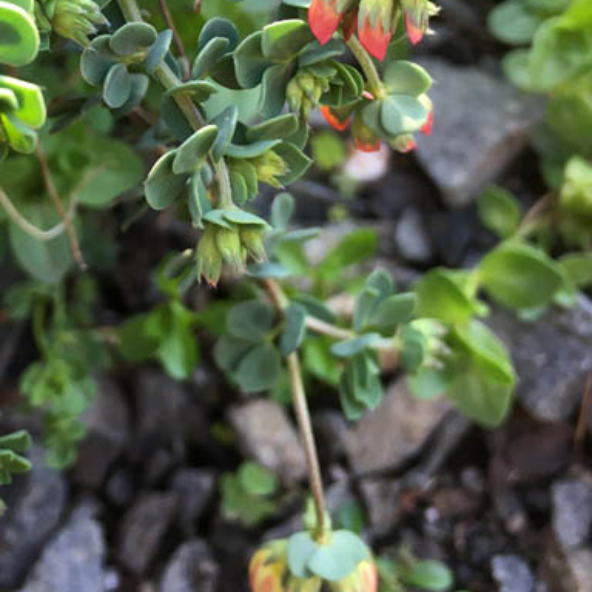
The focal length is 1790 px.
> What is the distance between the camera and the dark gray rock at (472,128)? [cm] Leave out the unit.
42.8
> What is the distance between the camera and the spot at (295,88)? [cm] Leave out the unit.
27.1
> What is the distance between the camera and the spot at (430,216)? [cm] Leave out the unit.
42.7
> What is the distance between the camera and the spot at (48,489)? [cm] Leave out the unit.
36.9
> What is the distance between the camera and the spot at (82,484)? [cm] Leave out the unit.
37.8
